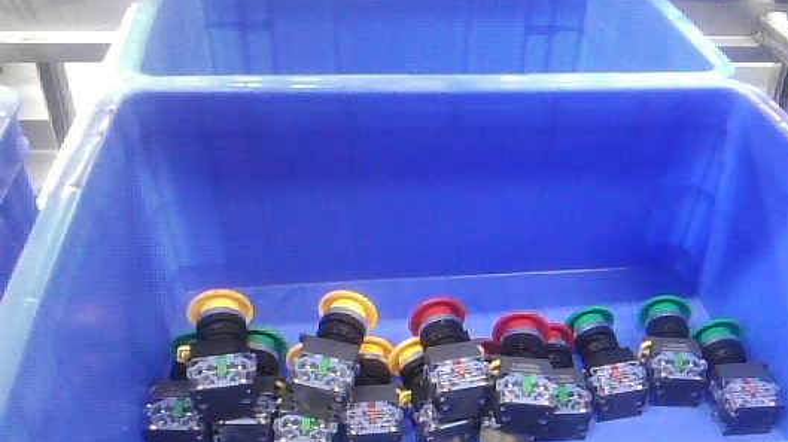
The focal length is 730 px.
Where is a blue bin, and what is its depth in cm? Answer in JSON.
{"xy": [180, 33], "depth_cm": 61.9}
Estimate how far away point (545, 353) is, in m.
0.464
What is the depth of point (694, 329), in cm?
55.2
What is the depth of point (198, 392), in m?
0.405
